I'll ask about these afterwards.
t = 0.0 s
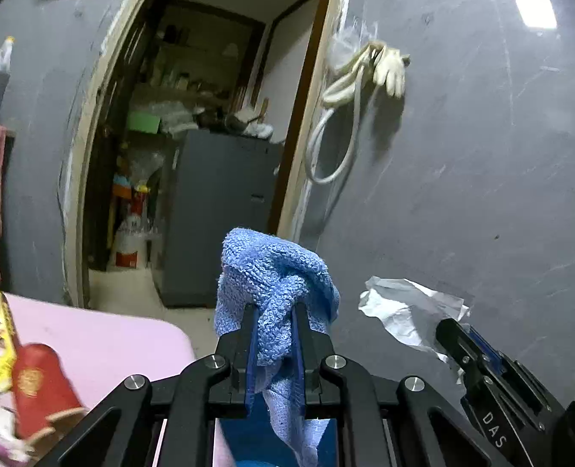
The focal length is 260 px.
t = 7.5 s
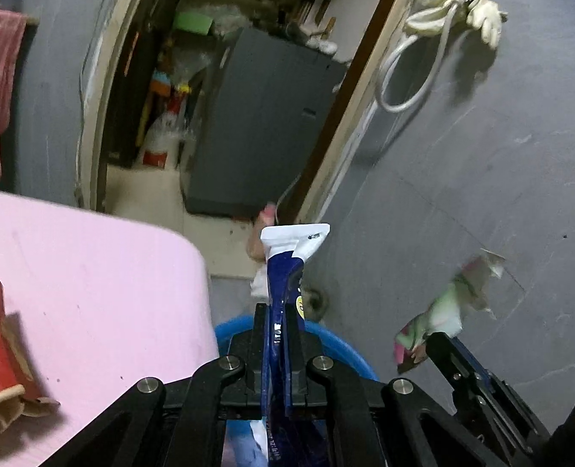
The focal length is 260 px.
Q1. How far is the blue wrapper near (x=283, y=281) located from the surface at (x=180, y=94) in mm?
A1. 1562mm

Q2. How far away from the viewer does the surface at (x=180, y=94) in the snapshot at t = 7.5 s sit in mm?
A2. 1287mm

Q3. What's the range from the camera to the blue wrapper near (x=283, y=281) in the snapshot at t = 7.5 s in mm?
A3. 127mm

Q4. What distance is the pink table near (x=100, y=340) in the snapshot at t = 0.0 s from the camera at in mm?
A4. 222mm

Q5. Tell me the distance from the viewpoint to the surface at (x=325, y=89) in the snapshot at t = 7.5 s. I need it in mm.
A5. 1002mm

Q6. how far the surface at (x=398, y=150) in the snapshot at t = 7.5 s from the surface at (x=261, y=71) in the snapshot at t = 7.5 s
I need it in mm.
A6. 583mm

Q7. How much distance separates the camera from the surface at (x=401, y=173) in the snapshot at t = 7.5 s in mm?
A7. 701mm

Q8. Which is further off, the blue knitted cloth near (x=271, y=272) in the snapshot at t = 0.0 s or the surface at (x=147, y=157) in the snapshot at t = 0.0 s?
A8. the surface at (x=147, y=157) in the snapshot at t = 0.0 s

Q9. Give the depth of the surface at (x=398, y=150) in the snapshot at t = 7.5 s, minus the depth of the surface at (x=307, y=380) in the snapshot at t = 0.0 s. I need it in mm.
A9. 649mm

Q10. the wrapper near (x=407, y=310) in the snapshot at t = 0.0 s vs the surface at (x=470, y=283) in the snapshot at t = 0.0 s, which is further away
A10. the surface at (x=470, y=283) in the snapshot at t = 0.0 s

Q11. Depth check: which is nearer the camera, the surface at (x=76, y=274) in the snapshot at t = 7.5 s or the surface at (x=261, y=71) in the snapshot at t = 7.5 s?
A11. the surface at (x=76, y=274) in the snapshot at t = 7.5 s

